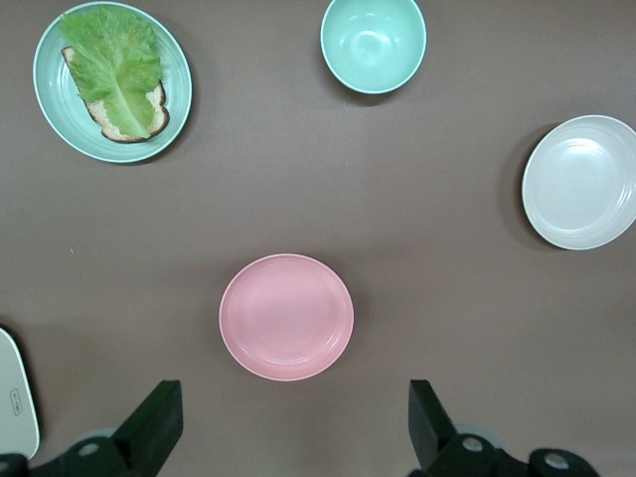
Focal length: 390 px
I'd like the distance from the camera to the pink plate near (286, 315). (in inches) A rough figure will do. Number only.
23
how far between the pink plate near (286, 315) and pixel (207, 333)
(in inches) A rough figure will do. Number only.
5
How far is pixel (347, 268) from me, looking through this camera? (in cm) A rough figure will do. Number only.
59
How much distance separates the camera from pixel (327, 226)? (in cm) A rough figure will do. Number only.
57
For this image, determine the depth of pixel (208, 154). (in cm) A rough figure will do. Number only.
54
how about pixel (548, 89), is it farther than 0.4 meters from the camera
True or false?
true
